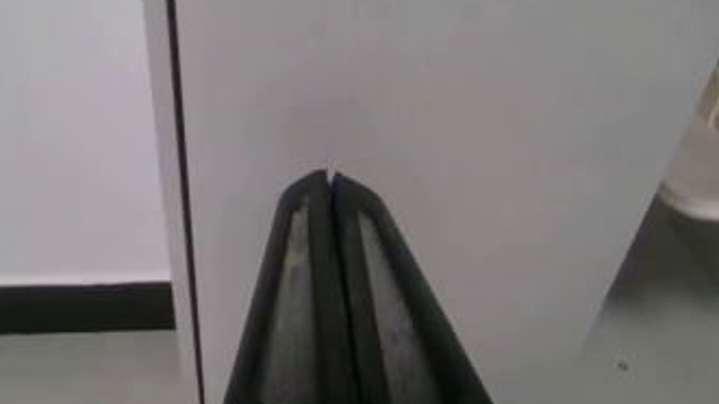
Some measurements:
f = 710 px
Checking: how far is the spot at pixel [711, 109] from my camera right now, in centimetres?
I'd estimate 54.6 centimetres.

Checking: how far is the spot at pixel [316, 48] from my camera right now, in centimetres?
I'd estimate 30.5 centimetres.

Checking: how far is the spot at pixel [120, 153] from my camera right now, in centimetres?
I'd estimate 66.1 centimetres.

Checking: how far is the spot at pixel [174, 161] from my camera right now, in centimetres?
I'd estimate 31.9 centimetres.

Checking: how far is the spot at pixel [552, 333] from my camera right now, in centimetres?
I'd estimate 46.6 centimetres.

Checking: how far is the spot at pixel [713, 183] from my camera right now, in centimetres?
I'd estimate 48.0 centimetres.

